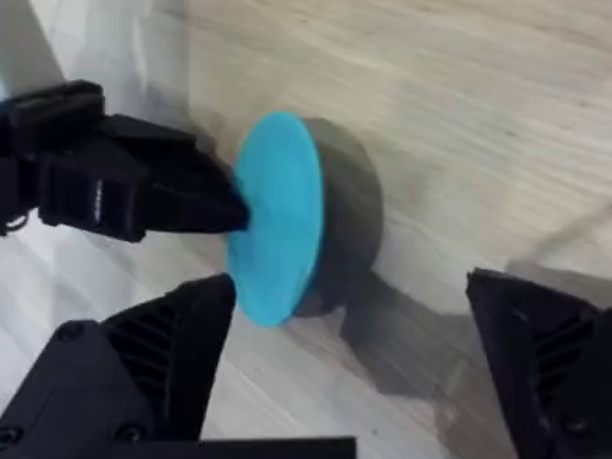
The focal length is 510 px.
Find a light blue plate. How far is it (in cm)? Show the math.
Pixel: (274, 250)
Edge pixels: (264, 325), (289, 115)
Span in pixels = sqrt((289 - 264)^2 + (325 - 115)^2) = 211 px
Physical span: about 11.3 cm
Depth = focal length * physical span / span in pixels = 510 * 11.3 / 211 = 27.3 cm
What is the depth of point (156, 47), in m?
0.360
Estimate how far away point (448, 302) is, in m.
0.252
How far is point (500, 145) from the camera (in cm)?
23.8
